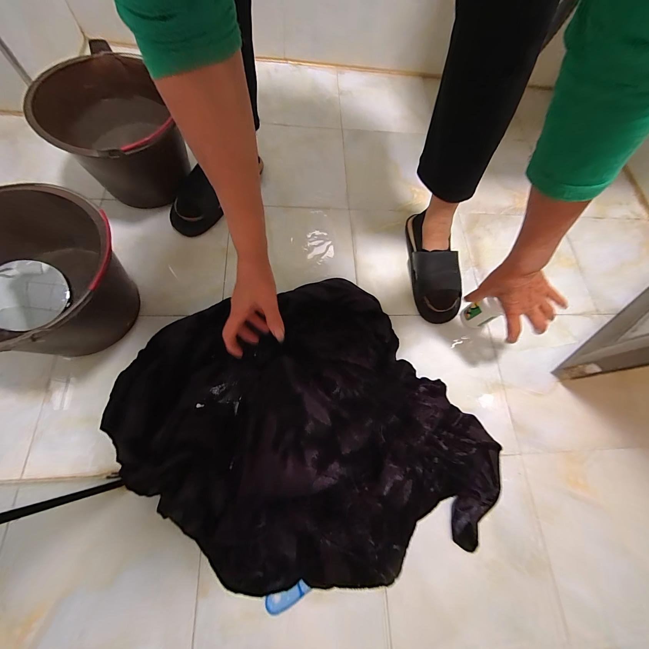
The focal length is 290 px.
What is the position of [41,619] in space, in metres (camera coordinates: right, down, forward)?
(-0.413, 0.430, 0.416)

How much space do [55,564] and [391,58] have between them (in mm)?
1464

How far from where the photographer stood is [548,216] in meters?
0.36

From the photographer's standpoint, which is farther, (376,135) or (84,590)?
(376,135)

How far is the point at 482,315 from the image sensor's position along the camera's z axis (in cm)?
60.0

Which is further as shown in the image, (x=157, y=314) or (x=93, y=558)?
(x=157, y=314)

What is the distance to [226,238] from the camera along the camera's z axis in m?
0.67

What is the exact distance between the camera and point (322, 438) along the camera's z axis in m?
0.43

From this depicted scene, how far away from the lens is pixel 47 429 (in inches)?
19.74

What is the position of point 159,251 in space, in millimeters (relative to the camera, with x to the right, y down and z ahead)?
(-375, -166, 650)

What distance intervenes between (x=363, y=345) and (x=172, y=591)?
495 mm

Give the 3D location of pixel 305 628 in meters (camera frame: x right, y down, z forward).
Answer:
(-0.029, 0.466, 0.437)

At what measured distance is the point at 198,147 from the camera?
0.31m

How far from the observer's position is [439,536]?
497 mm

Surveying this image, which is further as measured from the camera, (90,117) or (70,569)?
(90,117)

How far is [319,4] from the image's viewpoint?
2.658 ft

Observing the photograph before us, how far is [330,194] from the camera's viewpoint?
2.534 feet

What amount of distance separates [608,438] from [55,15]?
5.492 feet

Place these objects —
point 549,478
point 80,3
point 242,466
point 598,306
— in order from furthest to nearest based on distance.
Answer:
1. point 80,3
2. point 598,306
3. point 549,478
4. point 242,466

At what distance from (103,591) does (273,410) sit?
38.0cm

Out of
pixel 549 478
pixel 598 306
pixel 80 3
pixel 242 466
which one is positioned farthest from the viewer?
pixel 80 3

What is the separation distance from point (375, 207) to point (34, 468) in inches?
34.50

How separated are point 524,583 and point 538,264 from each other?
0.53 m
